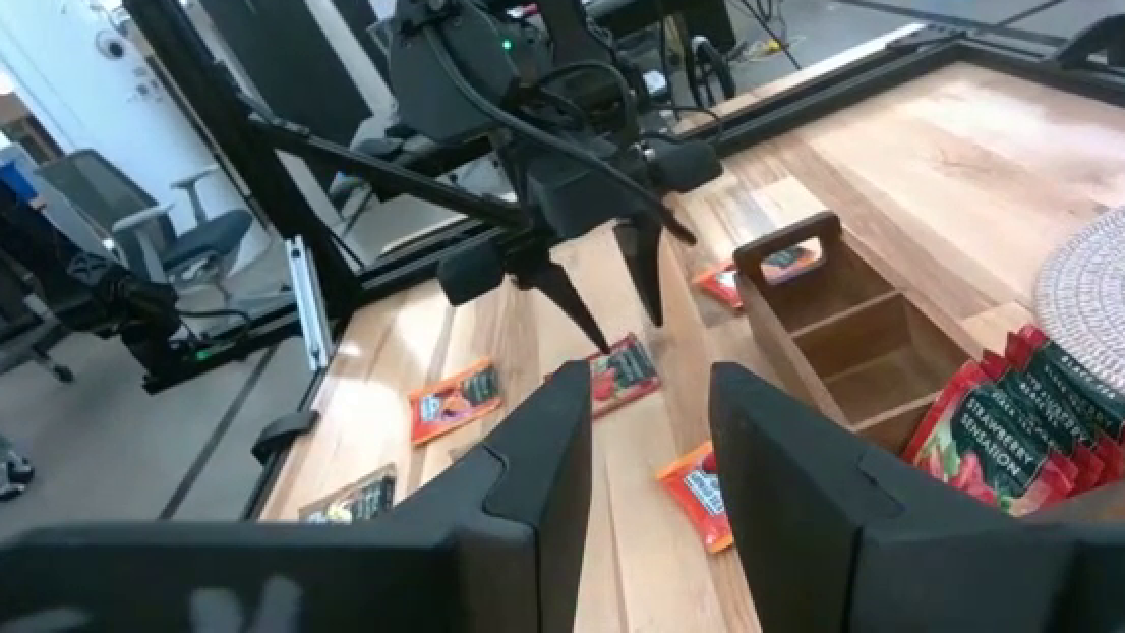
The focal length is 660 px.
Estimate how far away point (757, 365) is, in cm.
41.7
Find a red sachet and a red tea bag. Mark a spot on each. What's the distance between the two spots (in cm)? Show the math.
Red sachet: pixel (967, 448), depth ≈ 25.2 cm
Red tea bag: pixel (460, 397), depth ≈ 51.5 cm
Offset in the image plane ≈ 24.7 cm
Depth offset = 51.5 − 25.2 = 26.3 cm
Distance = √(offset in the image plane² + depth offset²) = √(24.7² + 26.3²) = 36.1 cm
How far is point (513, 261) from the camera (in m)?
0.392
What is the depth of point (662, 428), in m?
0.403
